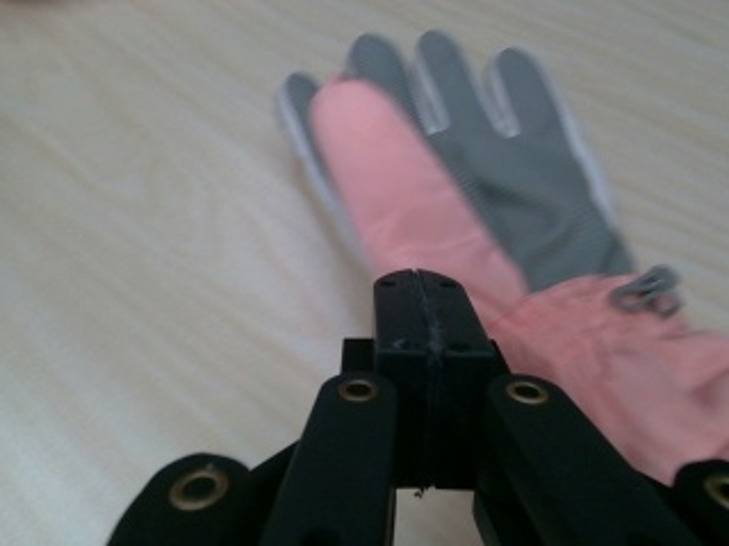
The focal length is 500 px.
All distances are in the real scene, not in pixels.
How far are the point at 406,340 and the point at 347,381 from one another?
0.014 metres

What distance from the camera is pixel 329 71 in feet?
0.825

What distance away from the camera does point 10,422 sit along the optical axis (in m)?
0.175

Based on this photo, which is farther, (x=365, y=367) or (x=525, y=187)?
(x=525, y=187)

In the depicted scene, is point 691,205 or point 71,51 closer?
point 691,205

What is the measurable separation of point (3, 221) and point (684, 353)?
26.5cm

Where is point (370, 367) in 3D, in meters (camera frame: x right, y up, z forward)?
(0.001, -0.017, 0.088)

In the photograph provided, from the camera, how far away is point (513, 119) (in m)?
0.214

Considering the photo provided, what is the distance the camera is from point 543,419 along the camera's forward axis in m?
0.065

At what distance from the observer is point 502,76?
0.743 feet

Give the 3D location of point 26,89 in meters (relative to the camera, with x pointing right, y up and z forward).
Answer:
(-0.177, 0.096, 0.257)

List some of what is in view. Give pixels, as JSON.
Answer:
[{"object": "pink glove", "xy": [520, 240]}]

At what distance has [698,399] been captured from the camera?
127 mm

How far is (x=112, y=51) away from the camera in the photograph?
0.877ft

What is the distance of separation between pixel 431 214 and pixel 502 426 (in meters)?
0.100

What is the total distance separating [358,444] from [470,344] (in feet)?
0.095

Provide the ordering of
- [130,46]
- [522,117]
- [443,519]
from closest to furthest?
[443,519]
[522,117]
[130,46]

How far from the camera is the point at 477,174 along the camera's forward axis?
19.6cm
